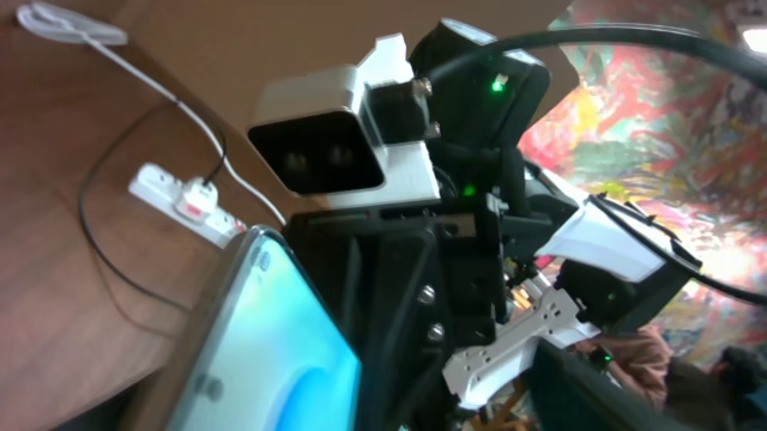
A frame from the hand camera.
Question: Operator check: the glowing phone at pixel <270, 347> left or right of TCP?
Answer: left

